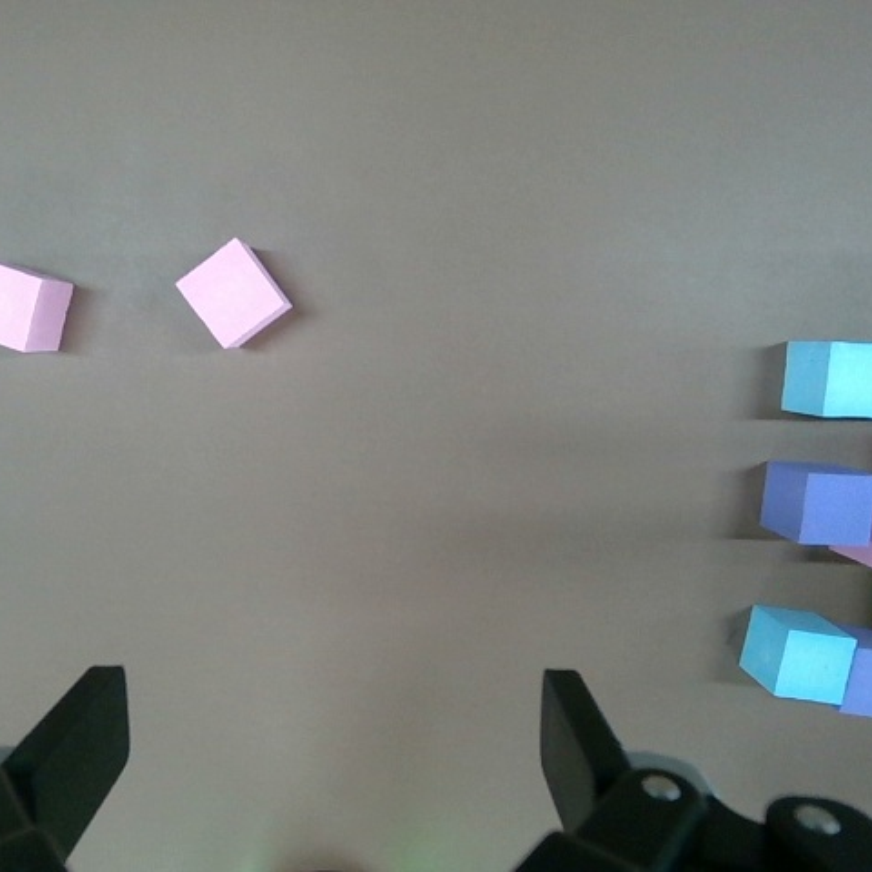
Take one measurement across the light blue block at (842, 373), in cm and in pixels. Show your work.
Actual size ≈ 5.9 cm
Edge pixels: (841, 417), (844, 343)
Apparent size = √((844 − 841)² + (417 − 343)²) = 74 px
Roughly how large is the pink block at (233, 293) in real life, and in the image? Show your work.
Actual size ≈ 6.6 cm
Edge pixels: (208, 260), (260, 329)
Apparent size = √((260 − 208)² + (329 − 260)²) = 86 px
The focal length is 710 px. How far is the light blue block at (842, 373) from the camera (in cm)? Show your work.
Distance from the camera = focal length × actual size ÷ apparent size = 710 × 5.9 ÷ 74 = 56.6 cm
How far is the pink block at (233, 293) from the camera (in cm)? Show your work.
Distance from the camera = focal length × actual size ÷ apparent size = 710 × 6.6 ÷ 86 = 54.5 cm
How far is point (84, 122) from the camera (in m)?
0.584
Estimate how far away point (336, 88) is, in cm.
58.1
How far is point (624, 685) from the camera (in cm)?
66.2
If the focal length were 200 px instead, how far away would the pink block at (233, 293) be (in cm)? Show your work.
Distance from the camera = focal length × actual size ÷ apparent size = 200 × 6.6 ÷ 86 = 15.3 cm
